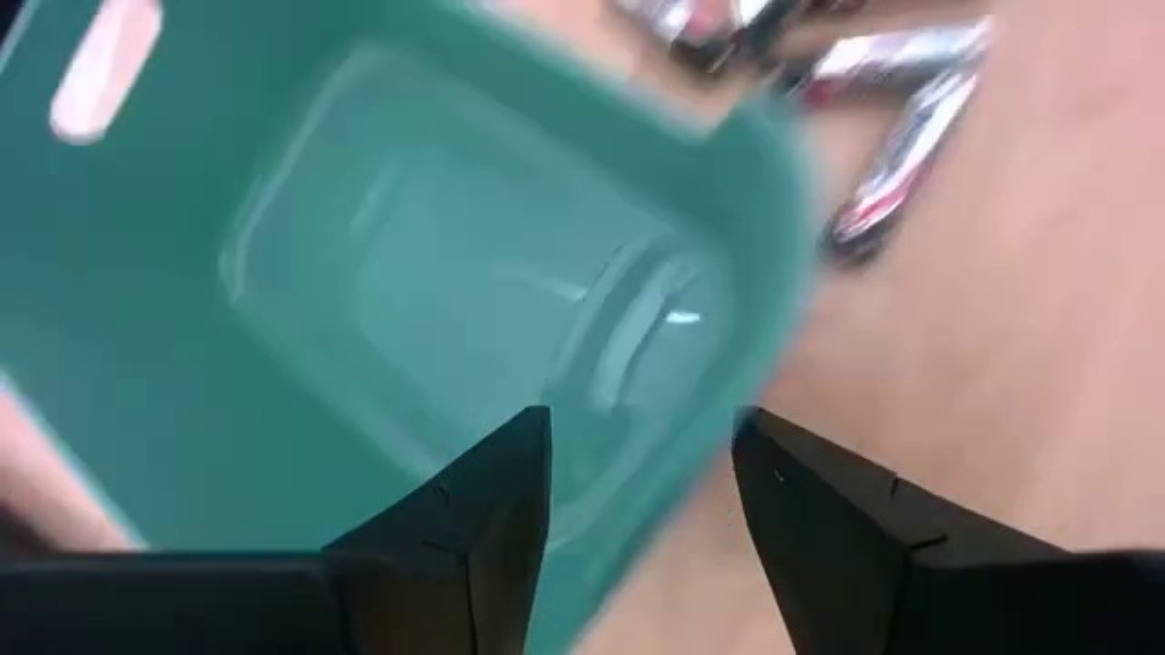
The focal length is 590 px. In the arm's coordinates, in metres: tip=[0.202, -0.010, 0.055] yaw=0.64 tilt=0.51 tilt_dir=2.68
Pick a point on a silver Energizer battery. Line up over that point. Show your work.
Silver Energizer battery: pixel (900, 60)
Spot straight below the gripper: (679, 421)
Error right in the image ≈ 0.064 m
Error up in the image ≈ 0.102 m
Image right, in the arm's axes = (cos(yaw), sin(yaw)) = (cos(0.64), sin(0.64)) = (0.802, 0.597)
Image up, in the arm's axes = (-sin(yaw), cos(yaw)) = (-0.597, 0.802)
Move = error right * image right + error up * image up = 0.064 * (0.802, 0.597) + 0.102 * (-0.597, 0.802) = (-0.010, 0.120) m
New position = tip + move = (0.202, -0.010) + (-0.010, 0.120) = (0.192, 0.110) m
Distance to move = sqrt((-0.010)^2 + 0.120^2) = 0.120 m
Lined up to begin with (within 0.02 m)? 0.120 >= 0.02, so no
